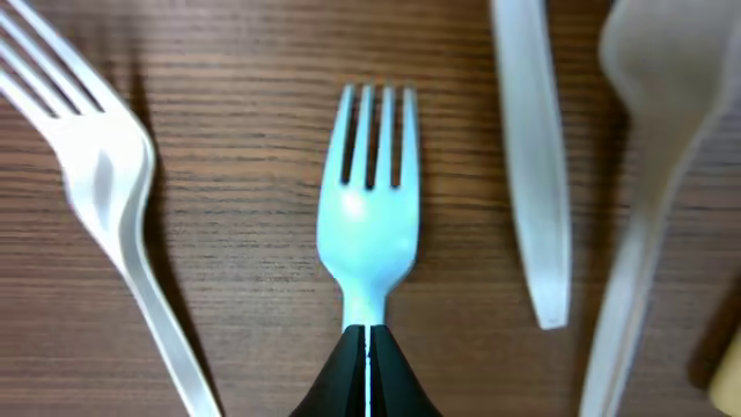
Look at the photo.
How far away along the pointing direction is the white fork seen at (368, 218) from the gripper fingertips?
Still 0.013 m.
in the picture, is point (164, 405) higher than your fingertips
No.
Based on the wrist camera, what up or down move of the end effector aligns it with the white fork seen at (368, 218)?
0.029 m up in the tool frame.
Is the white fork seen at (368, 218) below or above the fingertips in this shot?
The white fork seen at (368, 218) appears above the fingertips in the shot.
